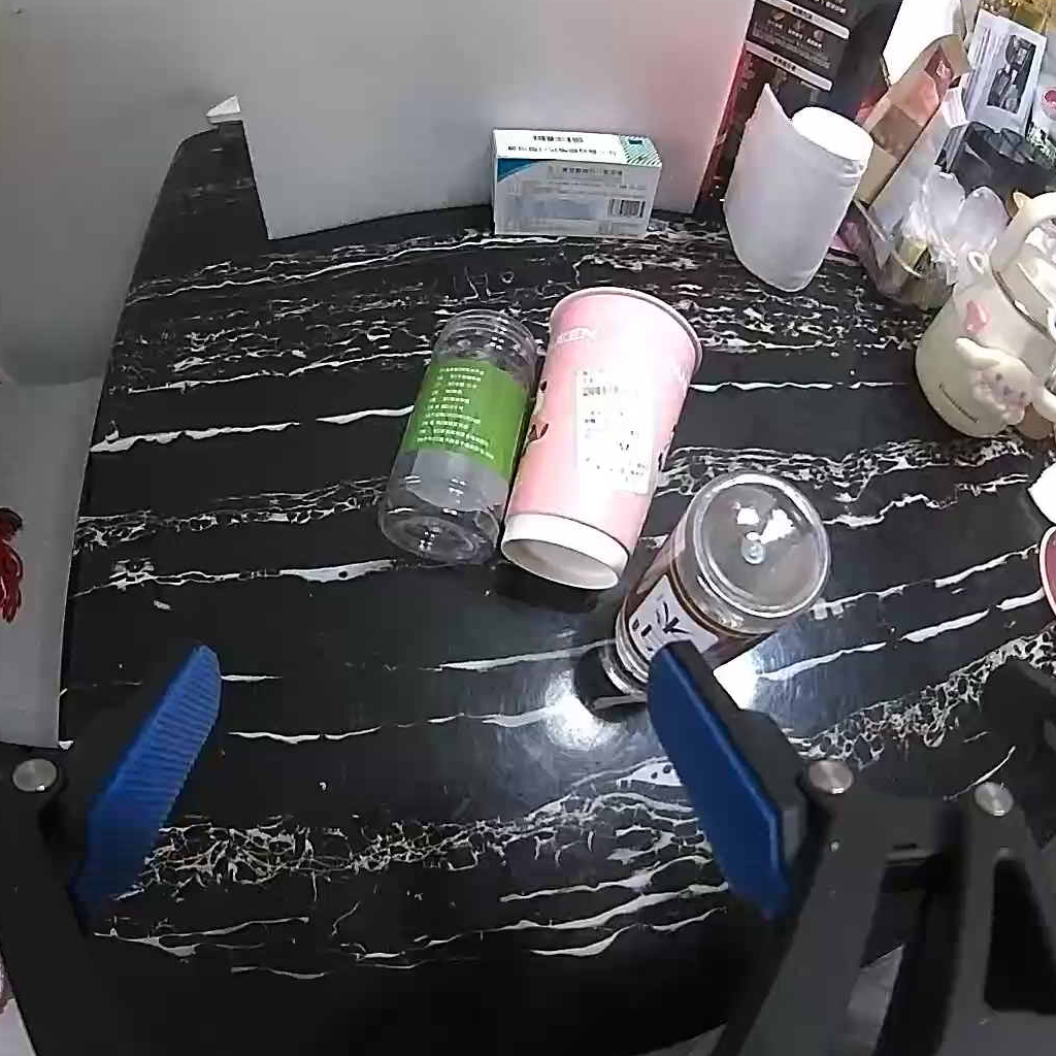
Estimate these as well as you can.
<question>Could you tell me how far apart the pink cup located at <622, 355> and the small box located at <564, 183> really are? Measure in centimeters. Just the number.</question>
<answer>19.1</answer>
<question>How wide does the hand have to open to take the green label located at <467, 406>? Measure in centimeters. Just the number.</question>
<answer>5.4</answer>
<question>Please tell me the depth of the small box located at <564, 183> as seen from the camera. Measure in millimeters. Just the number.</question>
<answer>419</answer>
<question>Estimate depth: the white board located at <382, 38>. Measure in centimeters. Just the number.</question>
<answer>34.5</answer>
